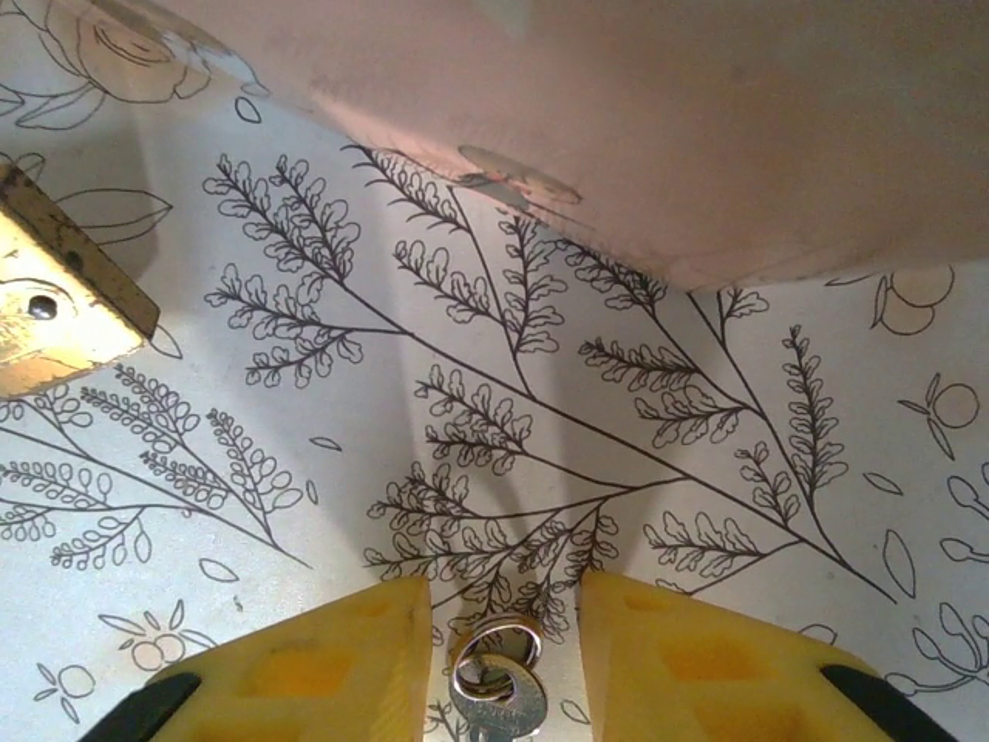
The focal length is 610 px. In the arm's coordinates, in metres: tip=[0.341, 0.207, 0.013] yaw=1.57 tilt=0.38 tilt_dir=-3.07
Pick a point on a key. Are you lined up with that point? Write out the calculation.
Key: pixel (498, 701)
Going straight down, the gripper lands at: (506, 596)
Gap right in the image ≈ -0.001 m
Gap up in the image ≈ -0.017 m
Image right, in the arm's axes = (cos(yaw), sin(yaw)) = (cos(1.57), sin(1.57)) = (0.001, 1.000)
Image up, in the arm's axes = (-sin(yaw), cos(yaw)) = (-1.000, 0.001)
Move = gap right × image right + gap up × image up = -0.001 × (0.001, 1.000) + (-0.017) × (-1.000, 0.001) = (0.017, -0.001) m
Target = tip + move = (0.341, 0.207) + (0.017, -0.001) = (0.358, 0.206) m
Length of the move = √(0.017² + (-0.001)²) = 0.017 m
Lined up (within 0.02 m)? 0.017 < 0.02, so yes
